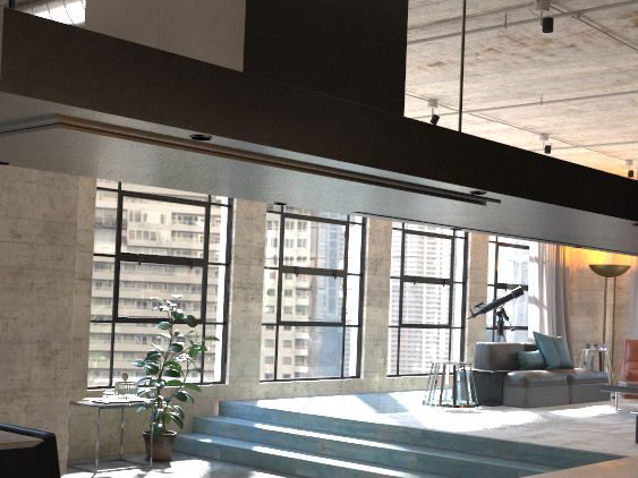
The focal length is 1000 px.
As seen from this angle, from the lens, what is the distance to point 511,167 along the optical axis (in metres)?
1.82

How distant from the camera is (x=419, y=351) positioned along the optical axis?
13202 millimetres

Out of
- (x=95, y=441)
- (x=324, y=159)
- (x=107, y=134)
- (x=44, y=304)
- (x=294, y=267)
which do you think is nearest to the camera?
(x=107, y=134)

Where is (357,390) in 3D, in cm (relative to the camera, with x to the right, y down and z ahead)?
(47, 184, 1213)

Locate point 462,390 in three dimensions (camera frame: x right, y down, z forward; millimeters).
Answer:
(1655, 1741, 11518)

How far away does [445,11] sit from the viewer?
7.38 meters

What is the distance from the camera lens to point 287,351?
1133 cm

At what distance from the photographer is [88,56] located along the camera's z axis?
3.76ft

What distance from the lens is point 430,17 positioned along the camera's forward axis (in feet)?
24.7

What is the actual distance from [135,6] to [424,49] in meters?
7.03

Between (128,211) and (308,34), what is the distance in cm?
838

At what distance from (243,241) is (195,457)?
242 cm

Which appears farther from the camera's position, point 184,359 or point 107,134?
point 184,359

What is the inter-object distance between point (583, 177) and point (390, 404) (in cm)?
897

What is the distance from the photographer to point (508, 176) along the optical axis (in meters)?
1.82

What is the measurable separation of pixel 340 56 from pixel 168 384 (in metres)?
7.97

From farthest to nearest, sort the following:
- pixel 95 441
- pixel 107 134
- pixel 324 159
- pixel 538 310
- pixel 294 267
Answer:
pixel 538 310 → pixel 294 267 → pixel 95 441 → pixel 324 159 → pixel 107 134

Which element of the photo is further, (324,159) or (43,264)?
(43,264)

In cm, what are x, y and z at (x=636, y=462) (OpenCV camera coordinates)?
(119, 84, 374)

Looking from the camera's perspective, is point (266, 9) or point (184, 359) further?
point (184, 359)

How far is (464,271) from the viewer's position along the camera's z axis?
1399 cm

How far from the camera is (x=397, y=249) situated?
42.2 ft

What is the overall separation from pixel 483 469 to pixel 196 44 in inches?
270
